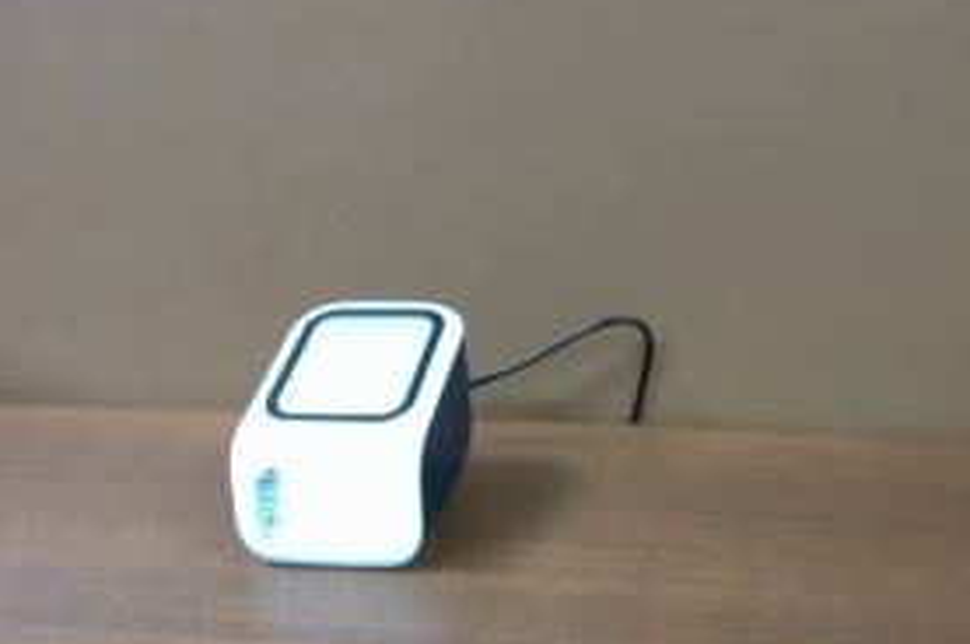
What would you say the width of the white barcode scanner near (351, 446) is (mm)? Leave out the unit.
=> 104
